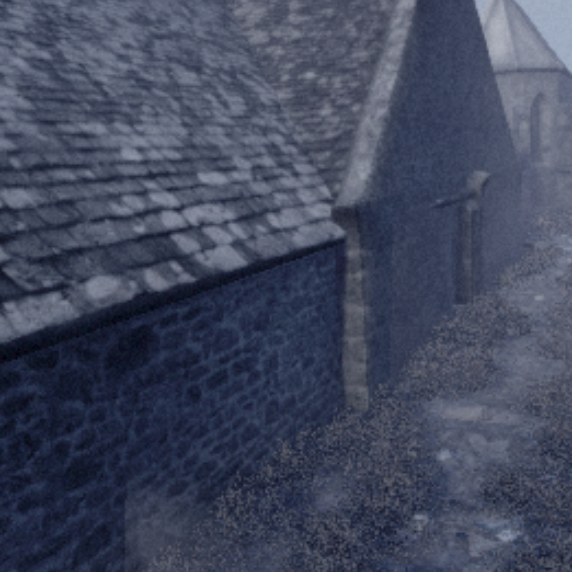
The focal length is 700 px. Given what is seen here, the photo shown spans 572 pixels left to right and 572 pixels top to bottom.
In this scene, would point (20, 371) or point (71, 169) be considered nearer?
point (20, 371)

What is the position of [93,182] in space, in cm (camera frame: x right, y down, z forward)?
(-185, -102, 701)

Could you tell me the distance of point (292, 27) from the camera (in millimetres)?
13976

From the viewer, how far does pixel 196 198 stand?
805 centimetres

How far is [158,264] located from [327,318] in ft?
12.5

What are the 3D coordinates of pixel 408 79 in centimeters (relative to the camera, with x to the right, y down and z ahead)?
(216, -357, 1187)

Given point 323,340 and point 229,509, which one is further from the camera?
point 323,340

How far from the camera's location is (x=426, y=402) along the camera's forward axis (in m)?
11.0

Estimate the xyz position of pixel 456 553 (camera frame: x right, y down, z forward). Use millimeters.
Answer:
(1726, 2648, 6908)

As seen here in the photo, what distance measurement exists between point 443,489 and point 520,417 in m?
2.44

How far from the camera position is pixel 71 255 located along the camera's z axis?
6011 mm

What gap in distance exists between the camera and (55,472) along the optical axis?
5616 millimetres

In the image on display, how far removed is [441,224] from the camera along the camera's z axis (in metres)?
14.6

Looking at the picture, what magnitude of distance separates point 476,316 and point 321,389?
6205 mm

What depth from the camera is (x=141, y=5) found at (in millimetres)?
11802

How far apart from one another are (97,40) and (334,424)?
627cm

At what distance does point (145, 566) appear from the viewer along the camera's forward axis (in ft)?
21.7

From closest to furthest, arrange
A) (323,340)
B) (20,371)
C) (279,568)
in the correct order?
1. (20,371)
2. (279,568)
3. (323,340)

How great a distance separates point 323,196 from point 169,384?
465 cm

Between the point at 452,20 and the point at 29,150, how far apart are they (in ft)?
37.0

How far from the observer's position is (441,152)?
47.1 ft

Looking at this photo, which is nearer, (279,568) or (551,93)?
(279,568)

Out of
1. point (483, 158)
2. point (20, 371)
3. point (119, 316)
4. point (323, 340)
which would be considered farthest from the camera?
point (483, 158)
